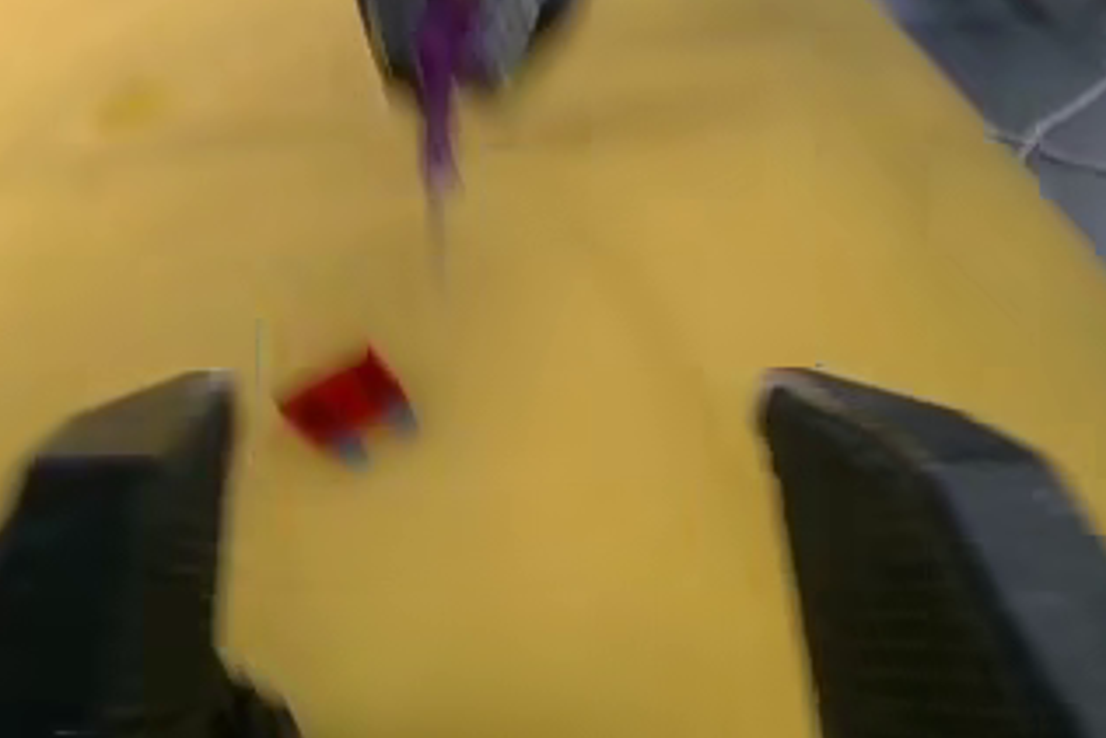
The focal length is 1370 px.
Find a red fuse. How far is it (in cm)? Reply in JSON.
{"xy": [344, 400], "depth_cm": 23.2}
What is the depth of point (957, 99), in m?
0.277
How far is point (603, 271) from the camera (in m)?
0.250
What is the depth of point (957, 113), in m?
0.273
